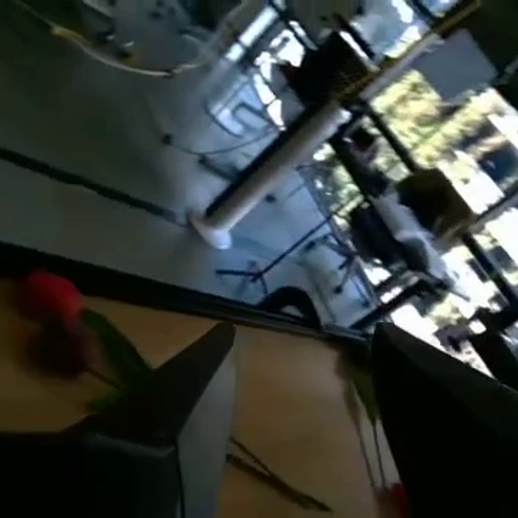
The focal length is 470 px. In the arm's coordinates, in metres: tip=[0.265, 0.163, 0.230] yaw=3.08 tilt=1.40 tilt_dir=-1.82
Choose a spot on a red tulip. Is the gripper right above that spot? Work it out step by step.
Red tulip: at (51, 294)
Where the gripper would land: left of the image
Offset right in the image ≈ -0.016 m (measured in the arm's xy plane; from this camera angle, the point appears right of the landing spot)
Offset up in the image ≈ 0.190 m
Image right, in the arm's axes = (cos(yaw), sin(yaw)) = (cos(3.08), sin(3.08)) = (-0.998, 0.062)
Image up, in the arm's axes = (-sin(yaw), cos(yaw)) = (-0.062, -0.998)
Move = offset right × image right + offset up × image up = -0.016 × (-0.998, 0.062) + 0.190 × (-0.062, -0.998) = (0.004, -0.191) m
Target = tip + move = (0.265, 0.163) + (0.004, -0.191) = (0.269, -0.028) m
Distance to move = √(0.004² + (-0.191)²) = 0.191 m
Lined up (within 0.02 m)? 0.191 ≥ 0.02, so no
